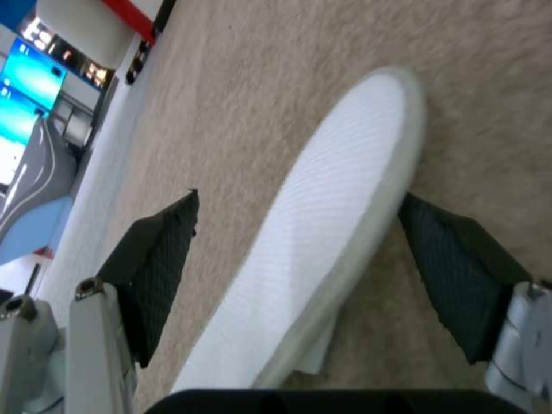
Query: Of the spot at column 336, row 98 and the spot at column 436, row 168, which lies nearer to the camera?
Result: spot at column 436, row 168
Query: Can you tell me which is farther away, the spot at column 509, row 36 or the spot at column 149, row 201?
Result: spot at column 149, row 201
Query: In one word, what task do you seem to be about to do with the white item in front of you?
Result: Grasping
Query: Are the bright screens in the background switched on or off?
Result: Switched on
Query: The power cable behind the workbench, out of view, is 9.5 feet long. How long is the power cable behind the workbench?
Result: The power cable is 9.5 feet long.
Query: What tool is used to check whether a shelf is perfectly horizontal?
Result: A spirit level
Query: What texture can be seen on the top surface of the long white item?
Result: Fine ribbed lines
